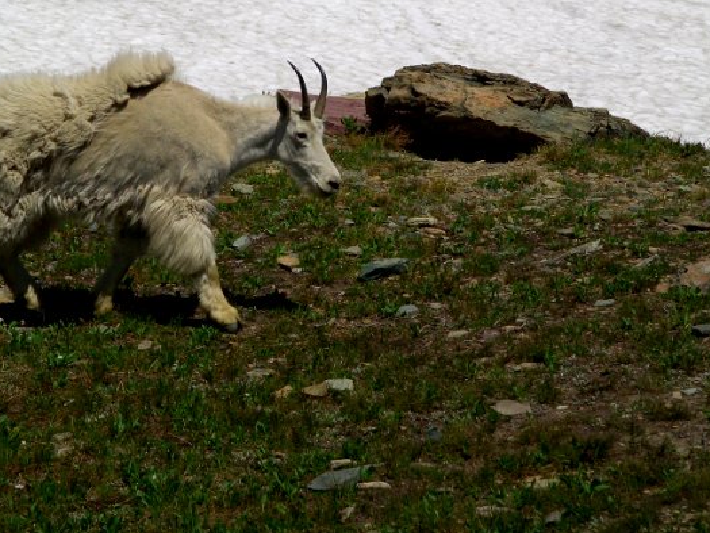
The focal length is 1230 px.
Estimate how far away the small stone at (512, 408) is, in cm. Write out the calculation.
Endpoints: (492, 408), (532, 408)
Actual size ≈ 28.7 cm
Size in the image = 532 − 492 = 40 px
Depth = focal length × actual size / size in the image = 1230 × 28.7 / 40 = 882.5 cm
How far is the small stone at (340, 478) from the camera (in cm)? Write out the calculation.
Endpoints: (308, 484), (366, 471)
Actual size ≈ 38.3 cm
Size in the image = √((366 − 308)² + (484 − 471)²) = 59 px
Depth = focal length × actual size / size in the image = 1230 × 38.3 / 59 = 798.5 cm
